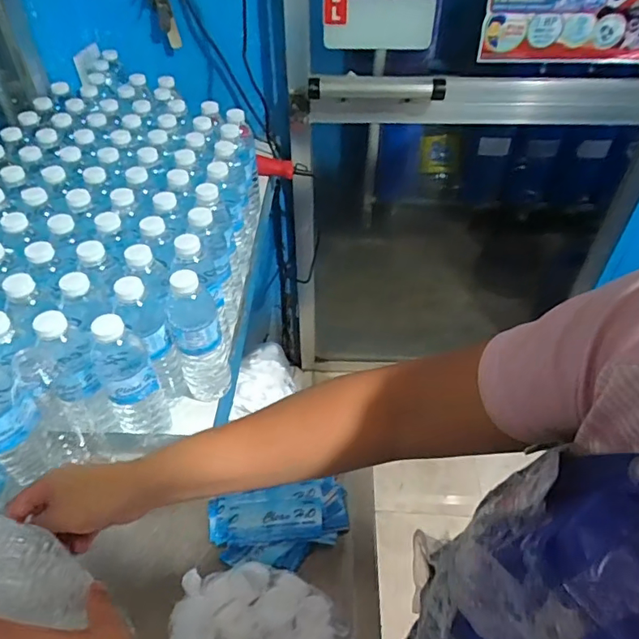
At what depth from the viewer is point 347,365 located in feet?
5.970

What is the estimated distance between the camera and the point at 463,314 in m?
2.179

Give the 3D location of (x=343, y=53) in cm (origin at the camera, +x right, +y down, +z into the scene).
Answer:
(5.2, -57.7, 109.7)

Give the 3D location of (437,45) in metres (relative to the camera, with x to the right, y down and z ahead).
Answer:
(0.495, -1.148, 2.123)

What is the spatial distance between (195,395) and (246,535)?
0.237 meters

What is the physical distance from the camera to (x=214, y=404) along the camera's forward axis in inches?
28.36

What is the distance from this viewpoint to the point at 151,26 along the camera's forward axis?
43.41 inches

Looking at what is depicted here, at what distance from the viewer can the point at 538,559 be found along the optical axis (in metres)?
0.250

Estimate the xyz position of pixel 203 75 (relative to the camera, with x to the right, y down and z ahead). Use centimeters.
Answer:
(-26.7, -56.2, 116.9)

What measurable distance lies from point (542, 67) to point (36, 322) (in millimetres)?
1121

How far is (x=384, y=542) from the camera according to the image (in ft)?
4.801

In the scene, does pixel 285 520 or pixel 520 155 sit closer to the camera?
pixel 285 520

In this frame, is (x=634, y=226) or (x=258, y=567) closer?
(x=258, y=567)

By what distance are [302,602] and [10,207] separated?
0.654 meters

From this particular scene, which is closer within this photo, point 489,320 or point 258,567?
point 258,567

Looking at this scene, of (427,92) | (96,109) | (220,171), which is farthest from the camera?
(427,92)

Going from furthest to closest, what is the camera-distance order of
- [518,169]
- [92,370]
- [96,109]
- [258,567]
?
[518,169] > [96,109] > [92,370] > [258,567]

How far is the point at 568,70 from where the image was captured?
1121 millimetres

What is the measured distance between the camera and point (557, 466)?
0.925ft

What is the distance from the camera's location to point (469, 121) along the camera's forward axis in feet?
3.832

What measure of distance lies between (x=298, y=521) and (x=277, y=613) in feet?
0.304

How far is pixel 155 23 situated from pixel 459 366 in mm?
1084

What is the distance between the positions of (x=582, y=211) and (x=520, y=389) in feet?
7.738
